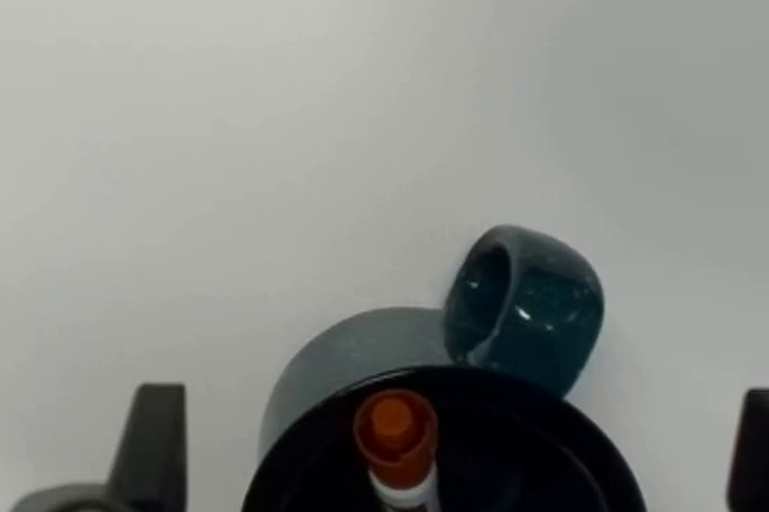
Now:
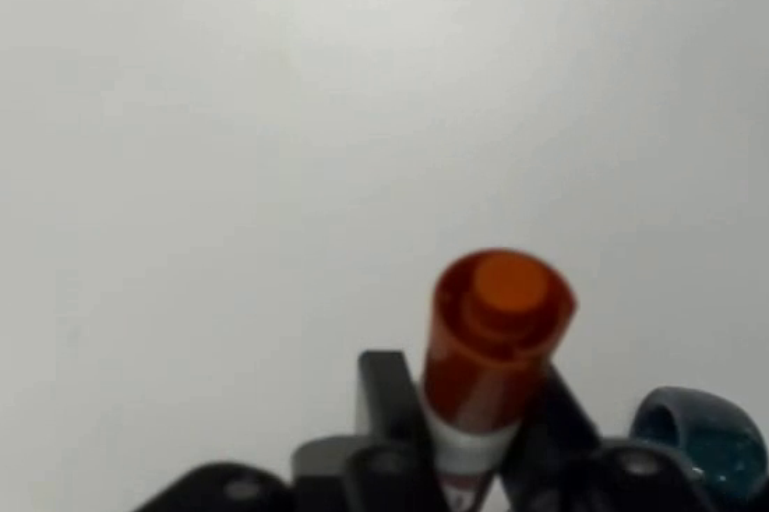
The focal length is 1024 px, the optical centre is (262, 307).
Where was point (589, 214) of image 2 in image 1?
[460, 15]
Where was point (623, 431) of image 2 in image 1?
[452, 273]
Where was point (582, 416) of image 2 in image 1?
on the gripper
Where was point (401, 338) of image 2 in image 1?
[221, 129]
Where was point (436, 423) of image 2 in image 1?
on the gripper
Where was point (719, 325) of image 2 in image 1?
[577, 169]
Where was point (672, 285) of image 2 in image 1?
[535, 114]
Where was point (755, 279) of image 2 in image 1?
[625, 122]
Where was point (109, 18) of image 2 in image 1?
out of view
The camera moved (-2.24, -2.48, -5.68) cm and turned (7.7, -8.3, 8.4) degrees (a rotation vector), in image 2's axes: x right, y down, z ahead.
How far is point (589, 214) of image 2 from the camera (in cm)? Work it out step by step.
In image 1: (460, 15)
Lens distortion: small
With the camera's turn undone = (460, 15) rotated by (-7.7, 8.3, -8.4) degrees = (574, 115)
Disparity in y = 115 − 214 = -99 px
Pixels from centre = 115 − 307 = -192 px
Depth = (focal length × move down − pixels from centre × move ahead) ÷ disparity = (1024 × (-2.48) − (-192) × (-5.68)) ÷ (-99) = (-2539.52 − 1090.56) ÷ (-99) = -3630.08 ÷ (-99) = 36.7 cm
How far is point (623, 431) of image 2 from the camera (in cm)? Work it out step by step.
In image 1: (452, 273)
Lens distortion: small
With the camera's turn undone = (452, 273) rotated by (-7.7, 8.3, -8.4) degrees = (614, 372)
Disparity in y = 372 − 431 = -59 px
Pixels from centre = 372 − 307 = 65 px
Depth = (focal length × move down − pixels from centre × move ahead) ÷ disparity = (1024 × (-2.48) − 65 × (-5.68)) ÷ (-59) = (-2539.52 − (-369.2)) ÷ (-59) = -2170.32 ÷ (-59) = 36.8 cm
